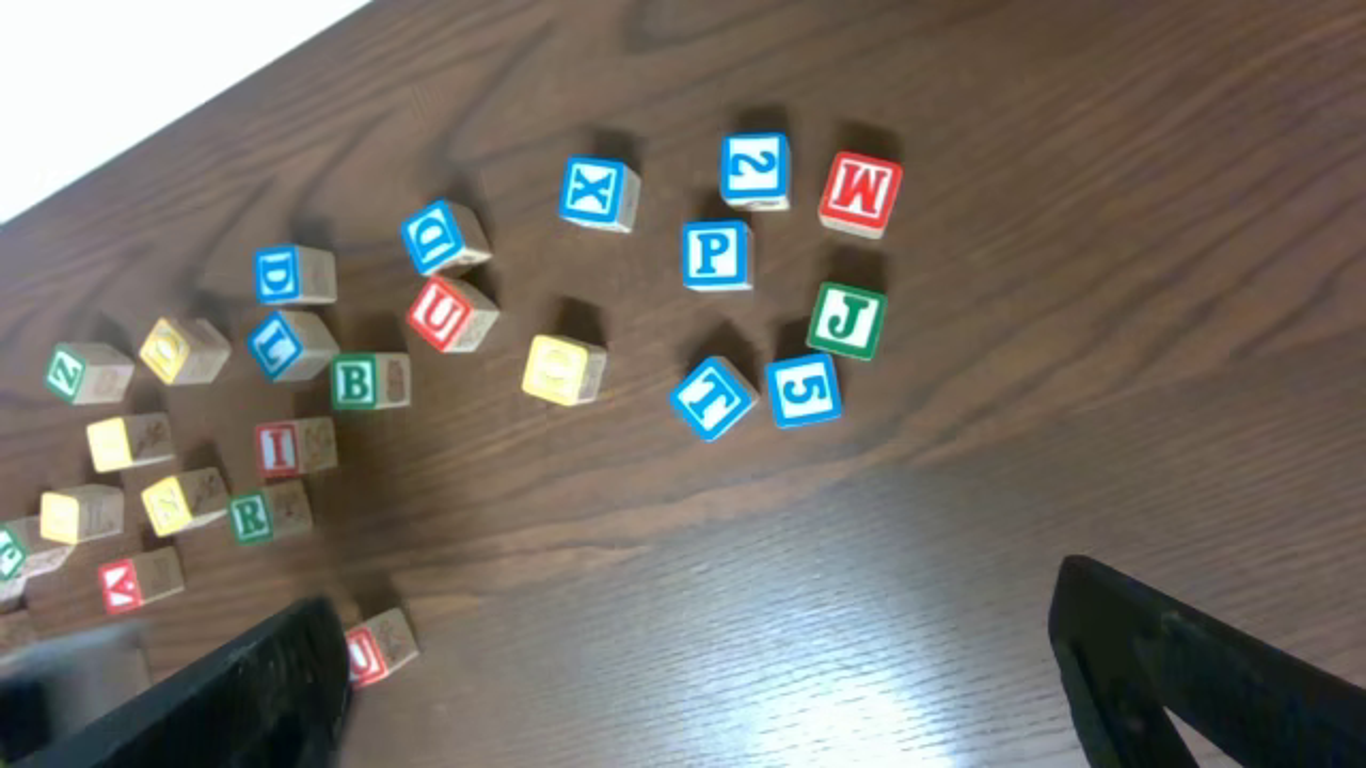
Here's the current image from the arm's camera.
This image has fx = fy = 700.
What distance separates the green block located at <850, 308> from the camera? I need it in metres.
around 0.313 metres
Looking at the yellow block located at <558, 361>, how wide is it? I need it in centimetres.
around 3.0 centimetres
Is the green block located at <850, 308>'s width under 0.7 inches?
no
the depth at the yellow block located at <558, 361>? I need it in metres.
around 0.349 metres
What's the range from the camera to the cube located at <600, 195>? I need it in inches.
around 13.4 inches
